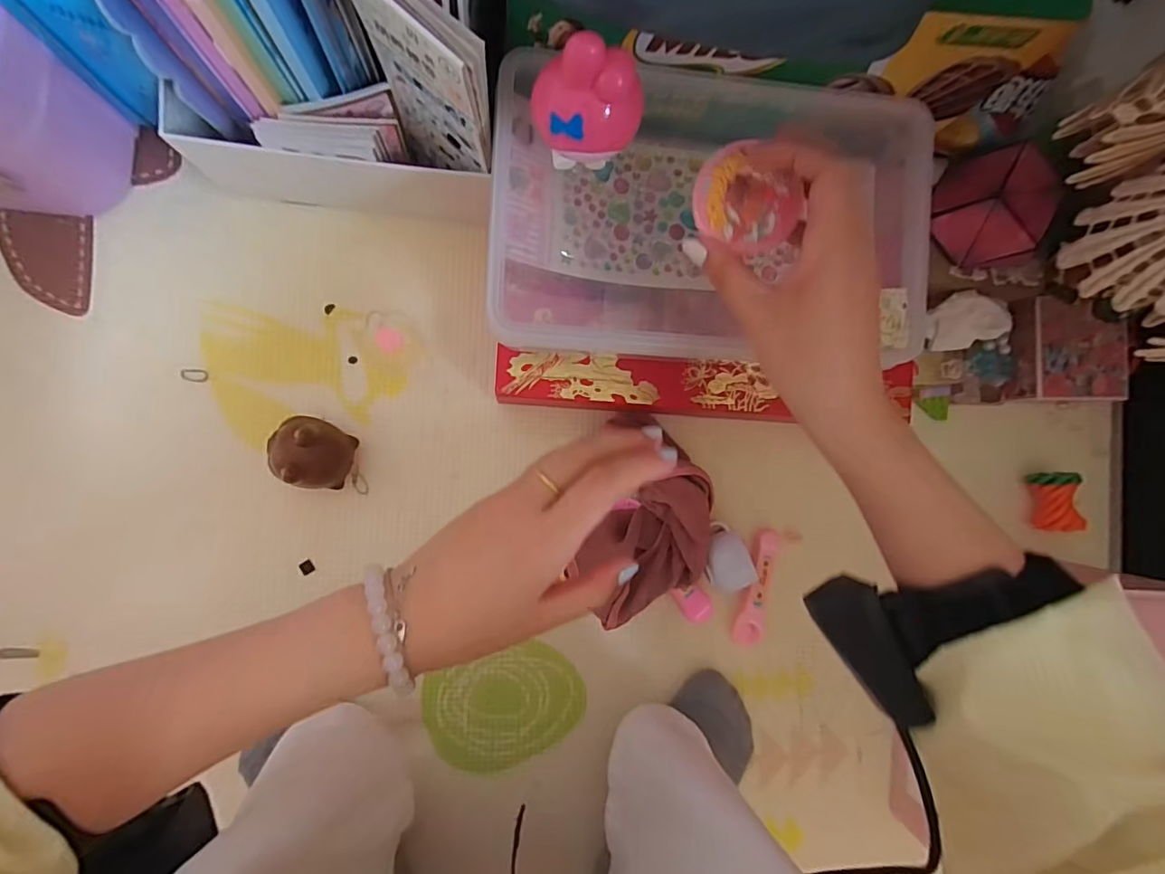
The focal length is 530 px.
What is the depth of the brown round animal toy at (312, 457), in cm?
40.3
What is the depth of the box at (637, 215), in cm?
35.7
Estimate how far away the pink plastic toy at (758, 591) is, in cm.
46.5
